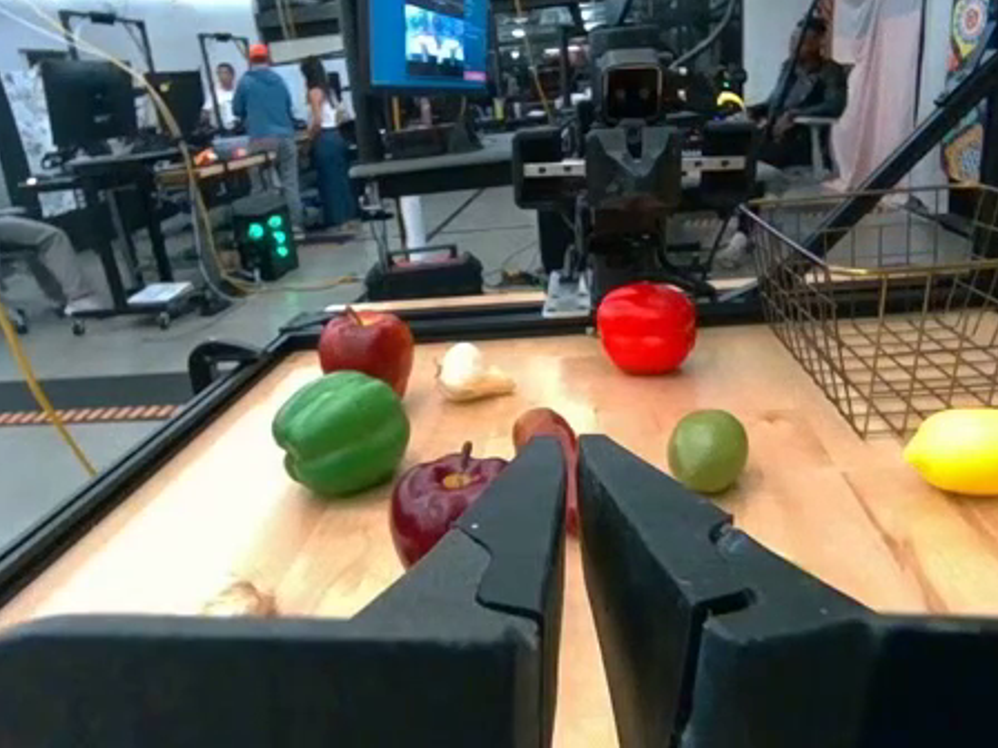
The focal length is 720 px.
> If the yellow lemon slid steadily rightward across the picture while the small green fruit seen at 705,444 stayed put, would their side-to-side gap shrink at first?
No.
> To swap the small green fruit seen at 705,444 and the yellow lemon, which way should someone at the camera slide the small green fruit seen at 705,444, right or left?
Right.
